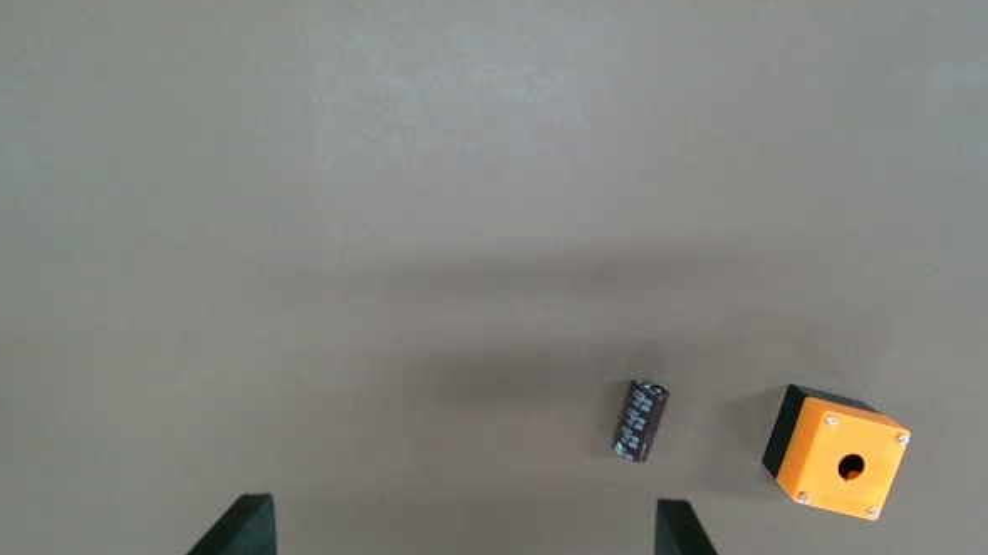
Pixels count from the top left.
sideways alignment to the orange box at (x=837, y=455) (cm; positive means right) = 26.3
